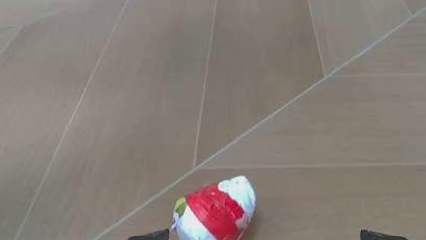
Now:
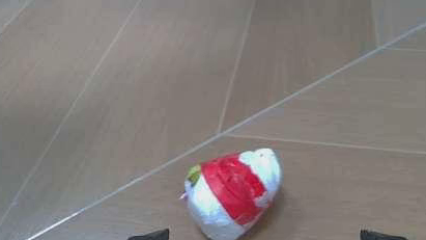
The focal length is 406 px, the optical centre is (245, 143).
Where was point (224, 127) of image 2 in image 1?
[198, 161]
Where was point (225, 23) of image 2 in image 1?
[186, 65]
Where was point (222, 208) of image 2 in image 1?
[208, 232]
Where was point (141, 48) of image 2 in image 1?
[111, 96]
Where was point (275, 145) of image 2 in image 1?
[247, 173]
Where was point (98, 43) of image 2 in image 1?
[70, 94]
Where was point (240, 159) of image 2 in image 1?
[219, 188]
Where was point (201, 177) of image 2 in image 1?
[187, 207]
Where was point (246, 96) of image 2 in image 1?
[214, 130]
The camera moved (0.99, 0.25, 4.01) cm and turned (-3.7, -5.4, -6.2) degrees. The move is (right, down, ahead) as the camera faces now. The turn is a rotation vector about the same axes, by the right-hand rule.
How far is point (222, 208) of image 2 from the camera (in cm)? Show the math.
Match in image 1: (208, 232)
Lens distortion: small
With the camera's turn undone = (208, 232) rotated by (3.7, 5.4, 6.2) degrees = (239, 202)
Shift in x = 239 - 222 = 17 px
Pixels from centre = 239 - 245 = -6 px
Depth = (focal length * move right - pixels from centre * move ahead) / shift = (406 * 0.99 - (-6) * 4.01) / 17 = (401.94 - (-24.06)) / 17 = 426 / 17 = 25.1 cm
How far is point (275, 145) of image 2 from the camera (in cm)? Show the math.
Match in image 1: (247, 173)
Lens distortion: small
With the camera's turn undone = (247, 173) rotated by (3.7, 5.4, 6.2) degrees = (283, 149)
Shift in x = 283 - 275 = 8 px, too small to triangulate
Depth ~ 33.1 cm
